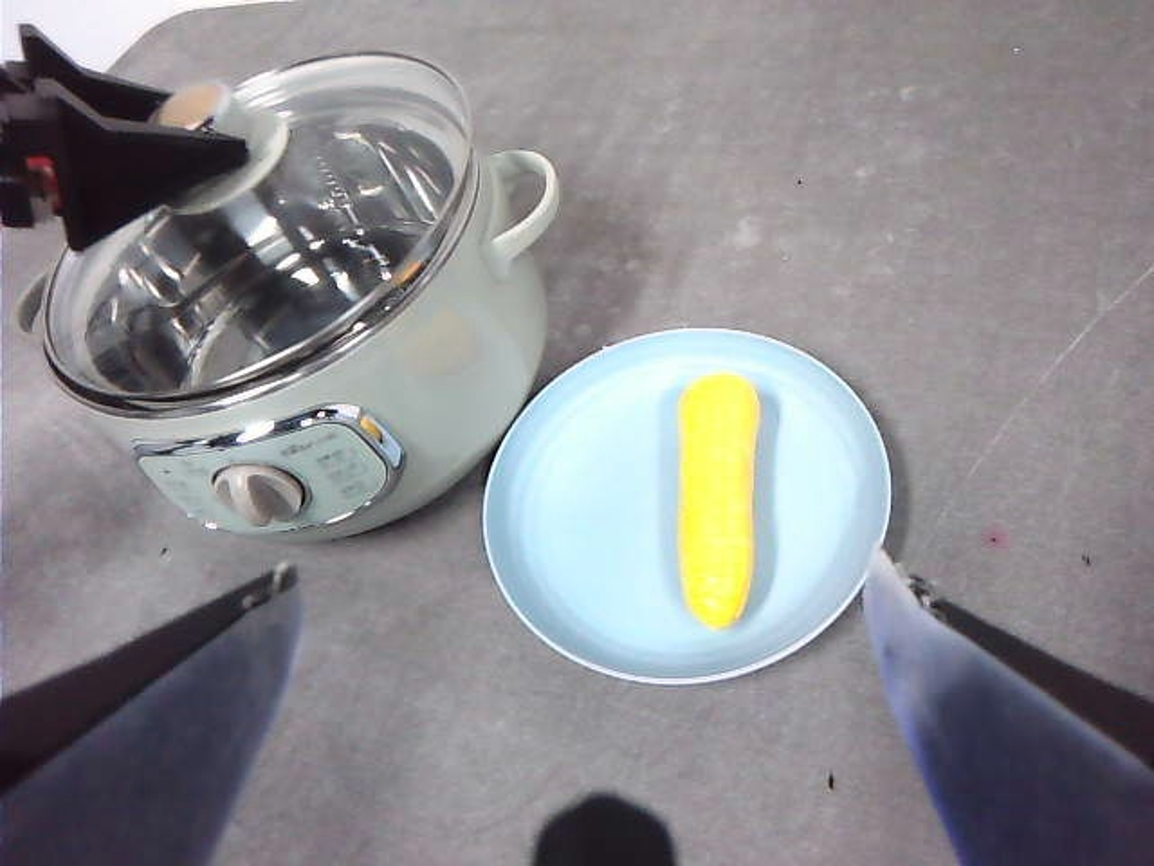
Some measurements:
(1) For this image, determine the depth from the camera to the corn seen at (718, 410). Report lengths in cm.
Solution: ~41 centimetres
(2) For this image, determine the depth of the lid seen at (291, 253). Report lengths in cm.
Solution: ~51 centimetres
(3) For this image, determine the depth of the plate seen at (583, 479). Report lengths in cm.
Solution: ~44 centimetres
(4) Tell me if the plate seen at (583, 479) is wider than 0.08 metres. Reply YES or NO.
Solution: YES
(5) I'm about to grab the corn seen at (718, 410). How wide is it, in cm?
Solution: ~3 centimetres
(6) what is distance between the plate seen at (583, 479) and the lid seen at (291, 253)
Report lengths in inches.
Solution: ~9 inches
